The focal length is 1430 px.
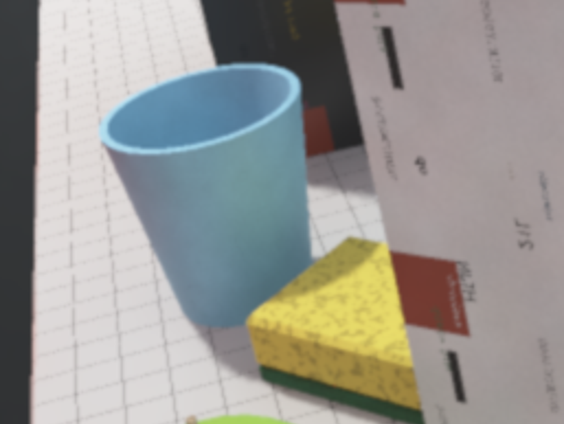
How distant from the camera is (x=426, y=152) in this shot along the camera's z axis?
10.58 inches

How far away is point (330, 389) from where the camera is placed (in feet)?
1.483

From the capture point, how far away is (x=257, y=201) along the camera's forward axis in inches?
19.05

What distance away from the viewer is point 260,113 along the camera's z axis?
1.728ft

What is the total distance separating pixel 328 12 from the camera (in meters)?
0.594

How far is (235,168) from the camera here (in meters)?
0.474

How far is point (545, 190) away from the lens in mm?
256

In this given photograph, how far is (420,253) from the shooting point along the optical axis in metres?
0.283
